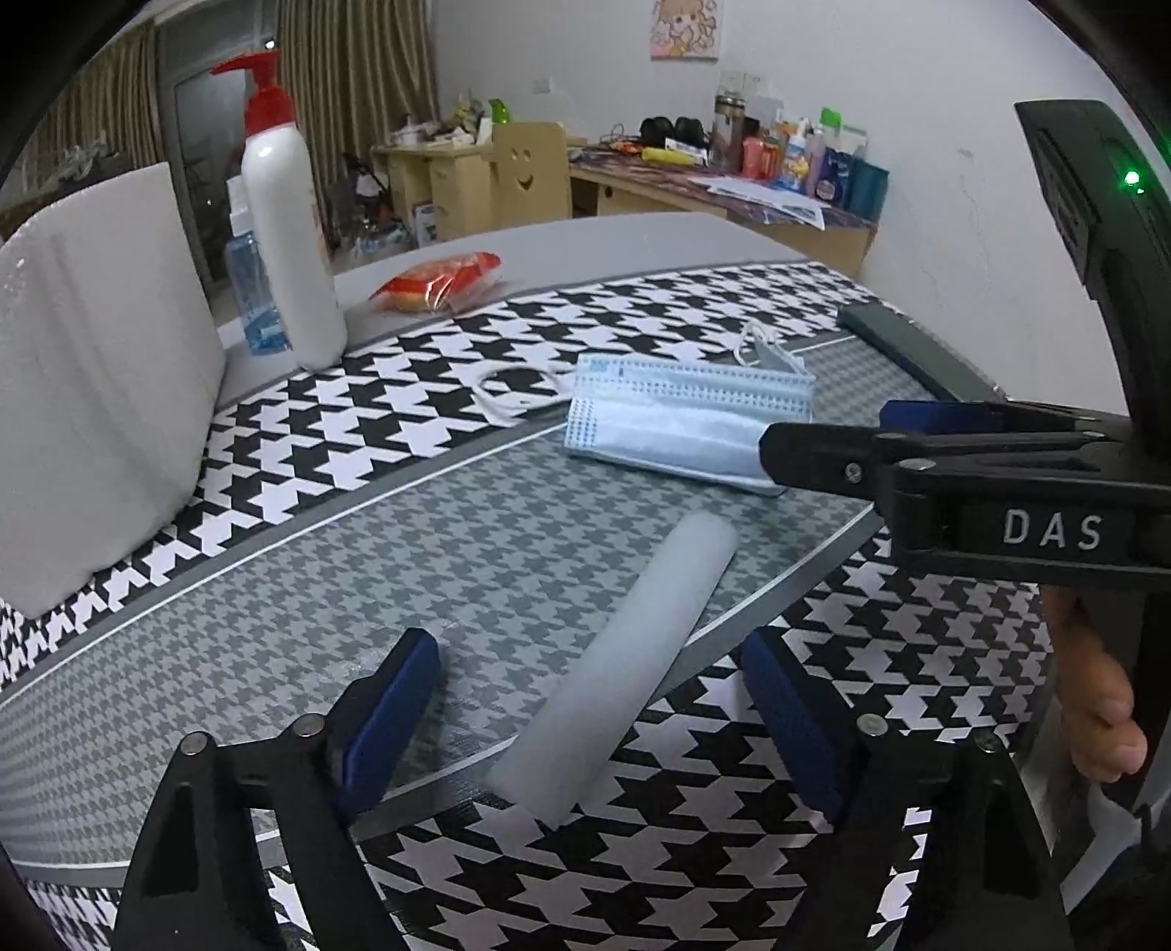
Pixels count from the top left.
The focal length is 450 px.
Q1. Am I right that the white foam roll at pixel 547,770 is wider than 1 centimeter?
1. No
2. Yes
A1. 2.

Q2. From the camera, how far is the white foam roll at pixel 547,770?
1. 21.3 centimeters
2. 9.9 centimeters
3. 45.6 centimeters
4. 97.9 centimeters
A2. 2.

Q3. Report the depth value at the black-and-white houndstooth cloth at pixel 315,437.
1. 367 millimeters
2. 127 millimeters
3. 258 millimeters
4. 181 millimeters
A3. 4.

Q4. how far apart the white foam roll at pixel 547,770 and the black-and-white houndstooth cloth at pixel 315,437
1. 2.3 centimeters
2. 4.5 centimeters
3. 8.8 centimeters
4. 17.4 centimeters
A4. 4.

